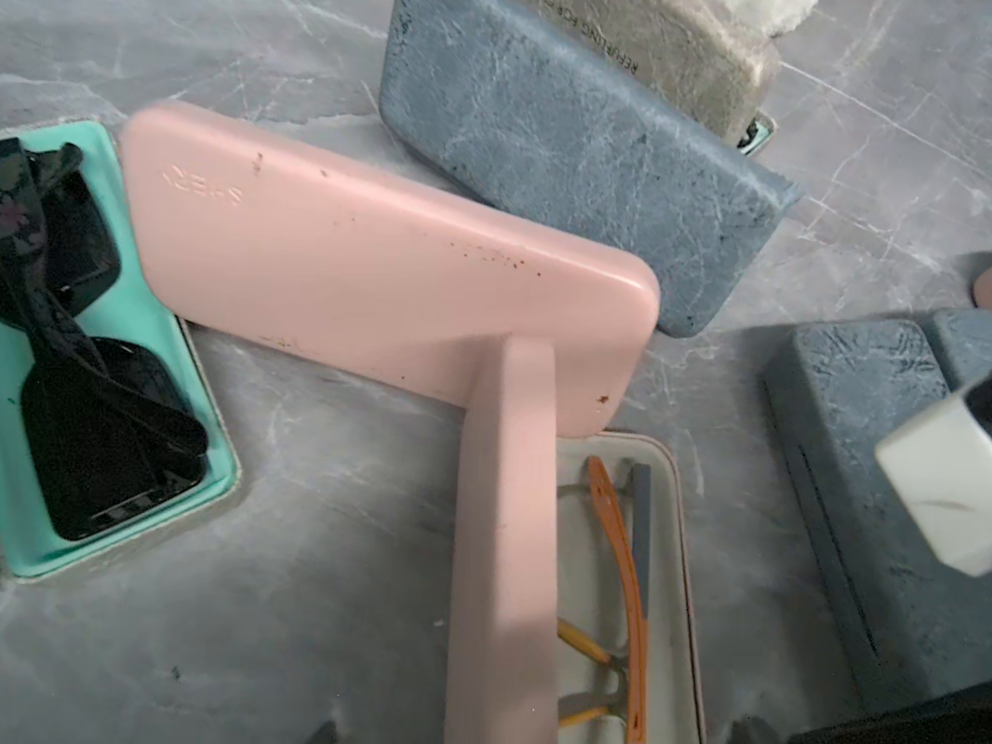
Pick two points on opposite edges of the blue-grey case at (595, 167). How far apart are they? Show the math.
Actual size ≈ 15.8 cm
Edge pixels: (389, 29), (745, 268)
Apparent size = √((745 − 389)² + (268 − 29)²) = 429 px
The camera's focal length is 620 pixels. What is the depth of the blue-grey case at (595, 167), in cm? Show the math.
Distance from the camera = focal length × actual size ÷ apparent size = 620 × 15.8 ÷ 429 = 22.8 cm
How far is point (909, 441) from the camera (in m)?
0.12
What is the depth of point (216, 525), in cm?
20.8
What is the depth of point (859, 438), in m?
0.23
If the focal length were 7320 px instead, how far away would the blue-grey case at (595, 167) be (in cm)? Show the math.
Distance from the camera = focal length × actual size ÷ apparent size = 7320 × 15.8 ÷ 429 = 269.6 cm
